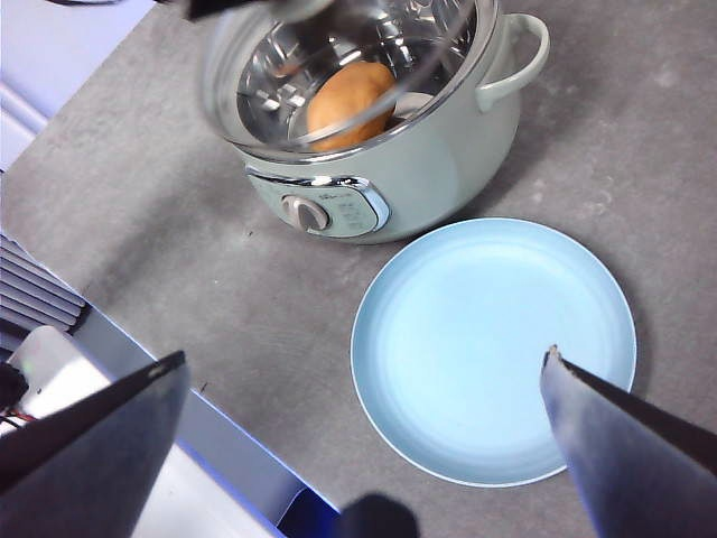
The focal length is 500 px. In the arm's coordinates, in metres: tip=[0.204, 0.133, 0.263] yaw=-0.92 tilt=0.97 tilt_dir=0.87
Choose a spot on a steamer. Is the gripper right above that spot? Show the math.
Steamer: pixel (437, 157)
Going straight down, the gripper lands at: (479, 499)
Offset right in the picture: about 0.007 m (measured parallel to the ground, though from here the point appears left of the landing spot)
Offset up in the picture: about 0.210 m
Picture right, in the arm's axes = (cos(yaw), sin(yaw)) = (cos(-0.92), sin(-0.92)) = (0.606, -0.796)
Picture up, in the arm's axes = (-sin(yaw), cos(yaw)) = (0.796, 0.606)
Move = offset right * picture right + offset up * picture up = 0.007 * (0.606, -0.796) + 0.210 * (0.796, 0.606) = (0.171, 0.122) m
Target = tip + move = (0.204, 0.133) + (0.171, 0.122) = (0.375, 0.255) m
Length of the move = sqrt(0.171^2 + 0.122^2) = 0.210 m
Lined up (within 0.02 m)? 0.210 >= 0.02, so no
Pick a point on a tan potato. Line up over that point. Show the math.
Tan potato: pixel (350, 103)
Going straight down, the gripper lands at: (479, 499)
Offset right in the picture: about -0.058 m
Offset up in the picture: about 0.279 m
Picture right, in the arm's axes = (cos(yaw), sin(yaw)) = (cos(-0.92), sin(-0.92)) = (0.606, -0.796)
Picture up, in the arm's axes = (-sin(yaw), cos(yaw)) = (0.796, 0.606)
Move = offset right * picture right + offset up * picture up = -0.058 * (0.606, -0.796) + 0.279 * (0.796, 0.606) = (0.187, 0.215) m
Target = tip + move = (0.204, 0.133) + (0.187, 0.215) = (0.391, 0.348) m
Length of the move = sqrt(0.187^2 + 0.215^2) = 0.285 m
Already lined up (within 0.02 m)? 0.285 >= 0.02, so no
